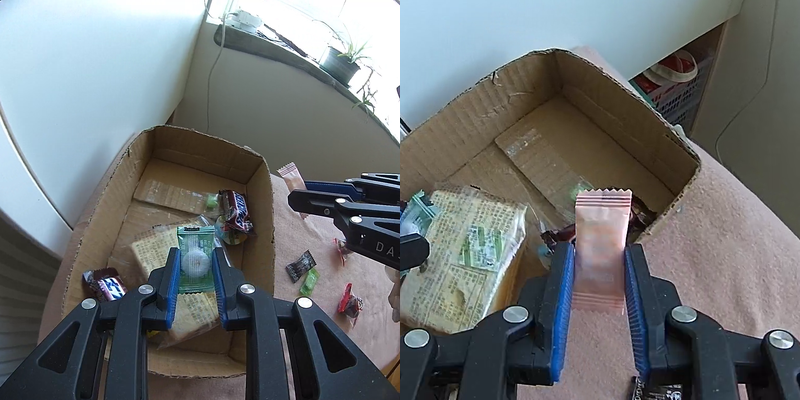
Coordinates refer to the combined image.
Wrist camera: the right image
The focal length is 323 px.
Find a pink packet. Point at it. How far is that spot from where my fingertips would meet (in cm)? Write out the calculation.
Where the fingertips would meet: at (597, 260), depth ≈ 12.9 cm
Pink packet: at (602, 231), depth ≈ 11.8 cm
Ahead = object depth − fingertip depth = 11.8 − 12.9 = -1.1 cm
Right of the fingertips ≈ 0.2 cm
Down from the fingertips ≈ -1.4 cm
Distance = √(ahead² + right² + down²) = √((-1.1)² + 0.2² + (-1.4)²) = 1.8 cm
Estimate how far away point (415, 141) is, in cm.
22.5
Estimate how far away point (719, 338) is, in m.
0.065
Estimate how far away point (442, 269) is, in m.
0.193
